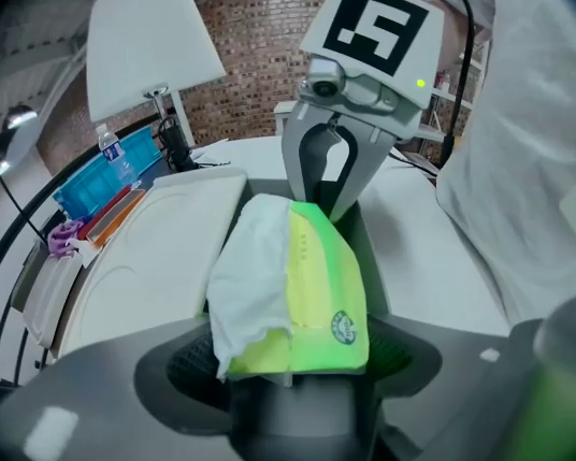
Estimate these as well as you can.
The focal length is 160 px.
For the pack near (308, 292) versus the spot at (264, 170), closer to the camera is the pack near (308, 292).
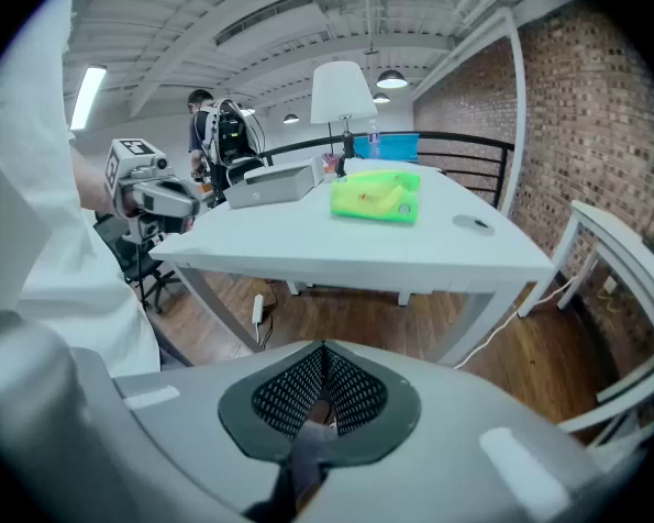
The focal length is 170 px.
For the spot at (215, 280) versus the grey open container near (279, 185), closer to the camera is the grey open container near (279, 185).
